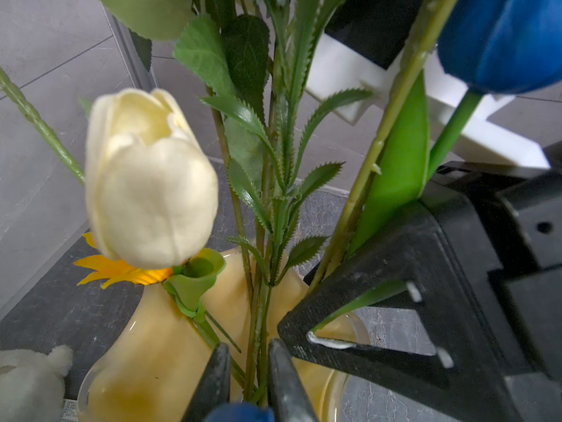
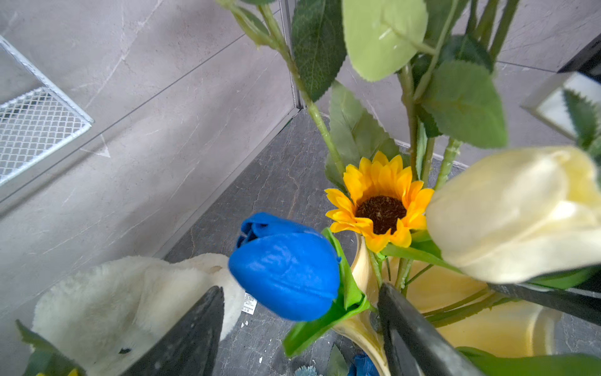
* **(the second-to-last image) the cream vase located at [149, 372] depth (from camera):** 15.0 cm
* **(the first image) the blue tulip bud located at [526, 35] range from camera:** 6.8 cm
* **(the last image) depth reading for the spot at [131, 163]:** 34.6 cm
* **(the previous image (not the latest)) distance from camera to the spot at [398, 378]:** 10.0 cm
